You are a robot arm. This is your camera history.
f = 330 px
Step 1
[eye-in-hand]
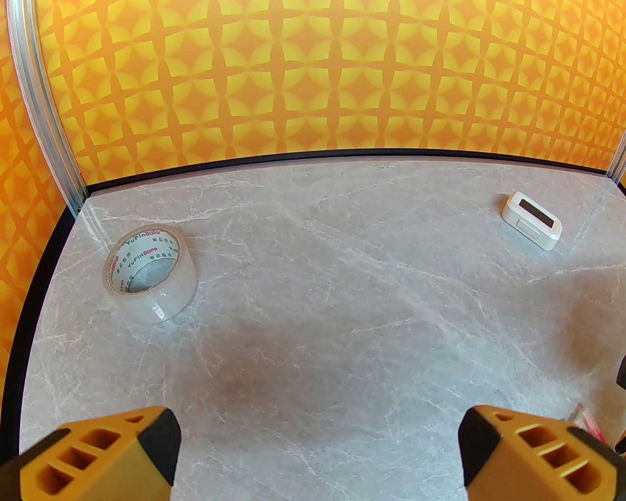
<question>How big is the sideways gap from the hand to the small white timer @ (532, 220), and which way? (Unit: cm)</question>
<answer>29.9 cm right</answer>
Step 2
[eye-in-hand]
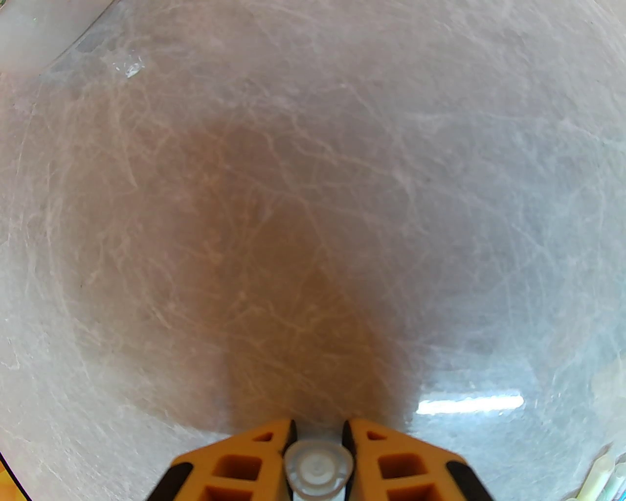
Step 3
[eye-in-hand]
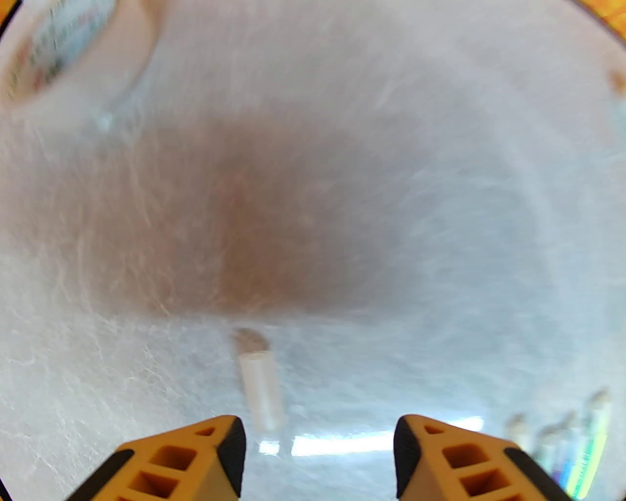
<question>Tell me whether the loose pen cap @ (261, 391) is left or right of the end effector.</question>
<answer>left</answer>
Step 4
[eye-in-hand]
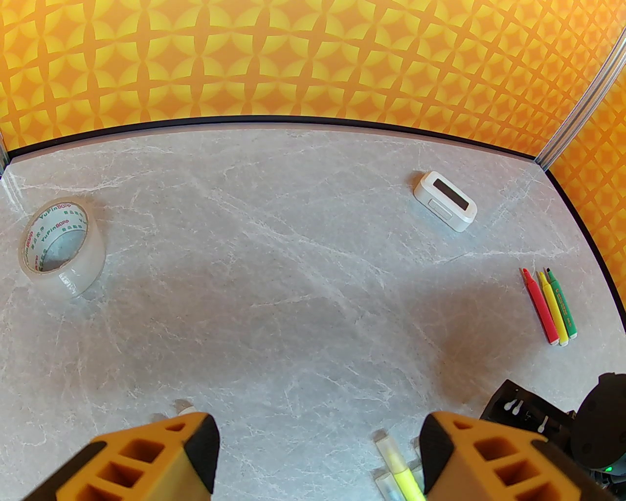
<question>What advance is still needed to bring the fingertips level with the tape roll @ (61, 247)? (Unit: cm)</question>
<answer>around 19.5 cm</answer>
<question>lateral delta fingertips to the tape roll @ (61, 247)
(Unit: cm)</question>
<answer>25.1 cm left</answer>
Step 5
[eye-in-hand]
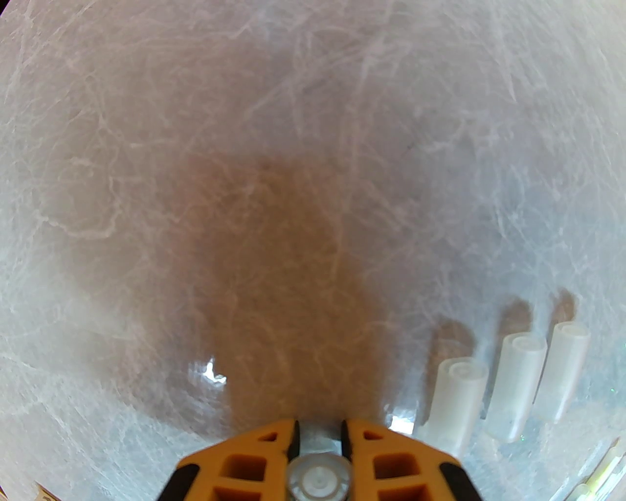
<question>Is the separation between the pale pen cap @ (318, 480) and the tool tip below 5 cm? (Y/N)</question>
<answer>Y</answer>
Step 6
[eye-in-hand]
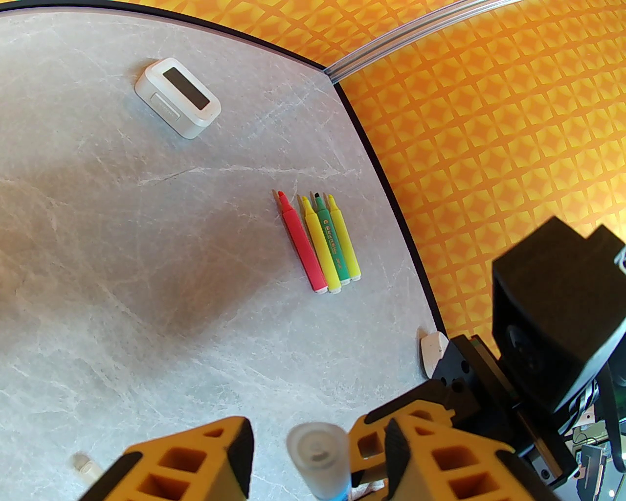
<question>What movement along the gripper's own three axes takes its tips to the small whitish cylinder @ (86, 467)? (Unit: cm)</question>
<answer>13.4 cm left, 8.8 cm down, 0.4 cm forward</answer>
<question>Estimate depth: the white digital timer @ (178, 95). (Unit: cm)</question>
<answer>around 25.2 cm</answer>
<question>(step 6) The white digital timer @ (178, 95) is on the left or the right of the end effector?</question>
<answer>left</answer>
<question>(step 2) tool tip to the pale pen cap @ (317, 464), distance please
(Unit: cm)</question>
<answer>around 2.8 cm</answer>
